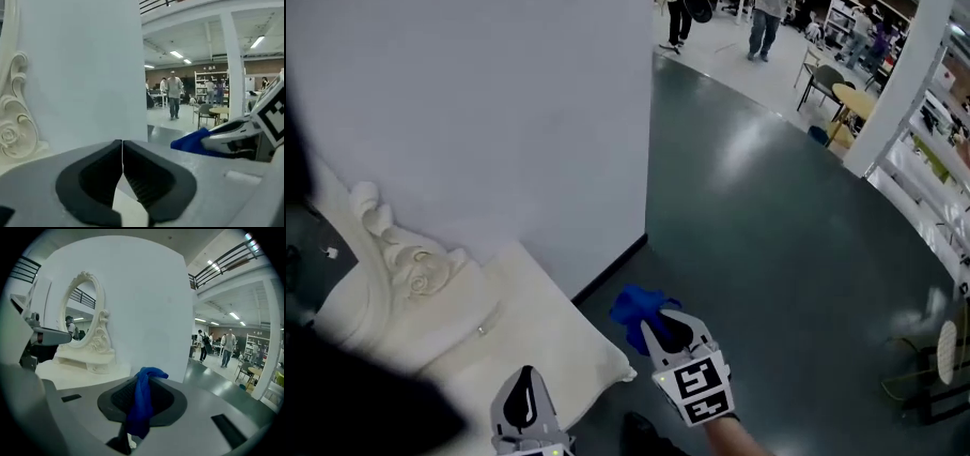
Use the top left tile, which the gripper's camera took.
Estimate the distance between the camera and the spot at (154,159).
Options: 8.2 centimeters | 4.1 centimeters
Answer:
8.2 centimeters
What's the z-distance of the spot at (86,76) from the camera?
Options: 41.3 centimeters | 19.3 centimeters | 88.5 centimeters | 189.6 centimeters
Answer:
41.3 centimeters
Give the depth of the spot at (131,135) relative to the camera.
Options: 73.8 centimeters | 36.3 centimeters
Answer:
73.8 centimeters
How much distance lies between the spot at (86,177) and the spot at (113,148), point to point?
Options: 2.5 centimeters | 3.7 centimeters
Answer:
3.7 centimeters
